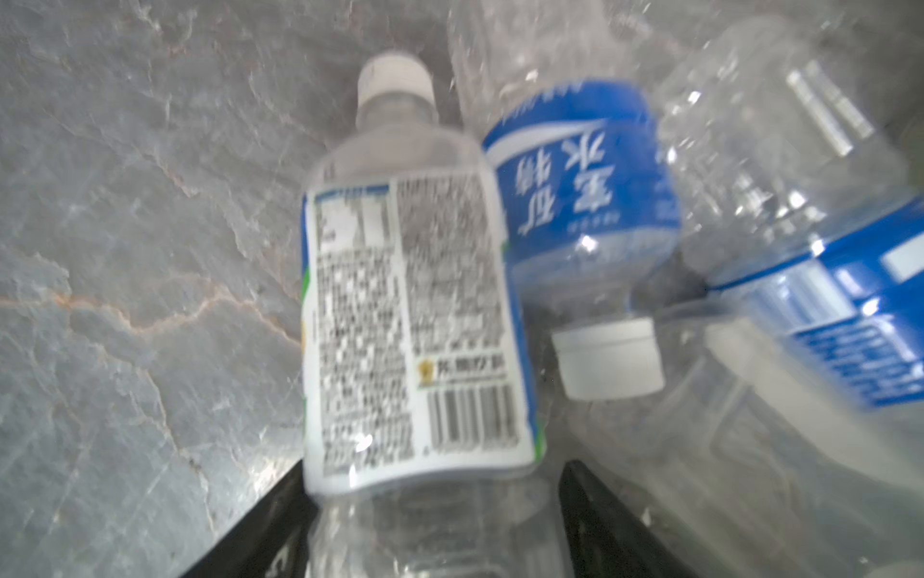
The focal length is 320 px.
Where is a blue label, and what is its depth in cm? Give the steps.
Location: (572, 149)
Endpoints: (559, 86), (594, 236)
Size in pixels = √((594 - 559)² + (236 - 86)²) = 154 px
Physical size ≈ 4.5 cm
Depth = focal length · physical size / size in pixels = 320 · 4.5 / 154 = 9.4 cm
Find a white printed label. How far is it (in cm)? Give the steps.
Location: (415, 390)
Endpoints: (381, 180), (421, 474)
Size in pixels = √((421 - 381)² + (474 - 180)²) = 297 px
Physical size ≈ 6.8 cm
Depth = focal length · physical size / size in pixels = 320 · 6.8 / 297 = 7.3 cm
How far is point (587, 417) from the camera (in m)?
0.136
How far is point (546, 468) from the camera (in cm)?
13.1
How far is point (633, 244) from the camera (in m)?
0.089
